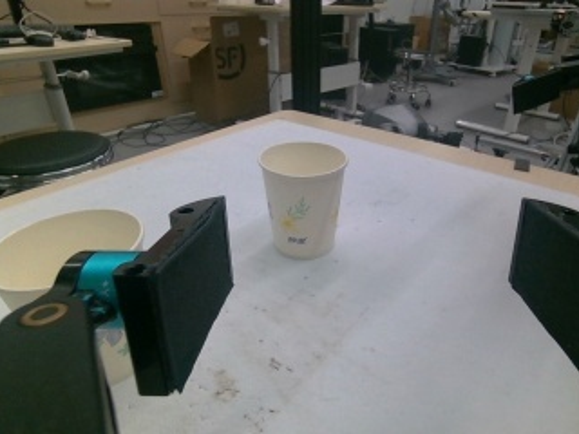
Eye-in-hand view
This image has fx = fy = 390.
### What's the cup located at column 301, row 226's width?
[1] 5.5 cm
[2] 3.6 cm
1

